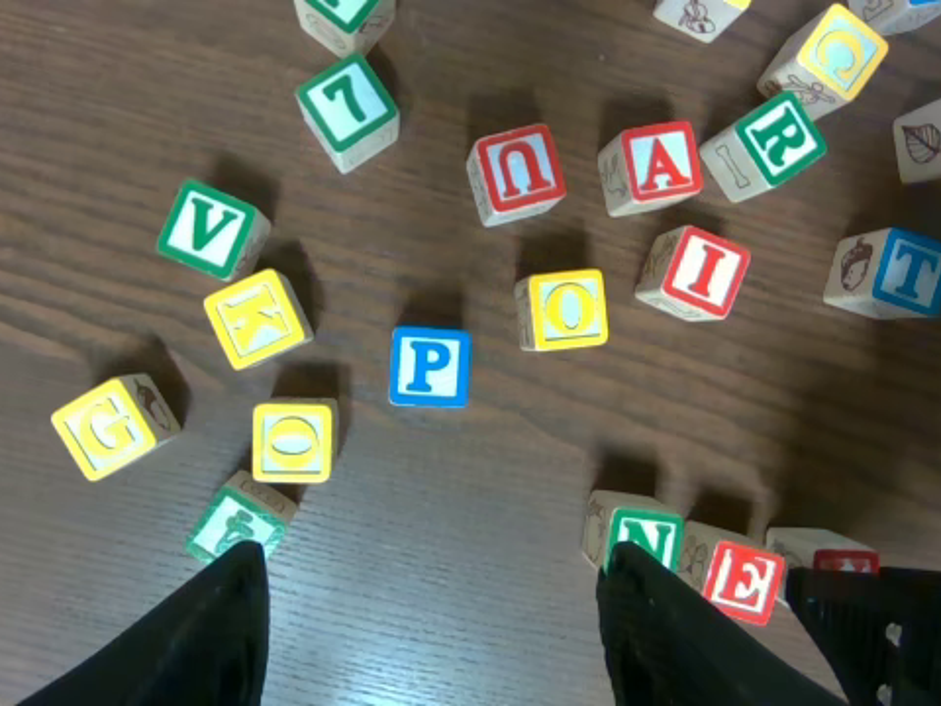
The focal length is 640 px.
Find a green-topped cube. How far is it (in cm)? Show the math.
Position in the image: (349, 108)
Edge pixels: (317, 135), (385, 89)
Span in the image = sqrt((385 - 317)^2 + (135 - 89)^2) = 82 px
Real span ≈ 3.1 cm
Depth = focal length * real span / span in the image = 640 * 3.1 / 82 = 24.2 cm
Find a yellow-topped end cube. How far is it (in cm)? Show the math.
Position in the image: (293, 438)
Edge pixels: (253, 442), (336, 442)
Span in the image = 336 - 253 = 83 px
Real span ≈ 3.1 cm
Depth = focal length * real span / span in the image = 640 * 3.1 / 83 = 23.9 cm
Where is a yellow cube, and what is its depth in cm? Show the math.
Position in the image: (114, 422)
Edge pixels: (94, 388), (136, 459)
Span in the image = sqrt((136 - 94)^2 + (459 - 388)^2) = 82 px
Real span ≈ 3.1 cm
Depth = focal length * real span / span in the image = 640 * 3.1 / 82 = 24.2 cm
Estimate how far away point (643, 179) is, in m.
0.250
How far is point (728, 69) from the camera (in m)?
0.282
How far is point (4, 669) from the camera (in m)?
0.267
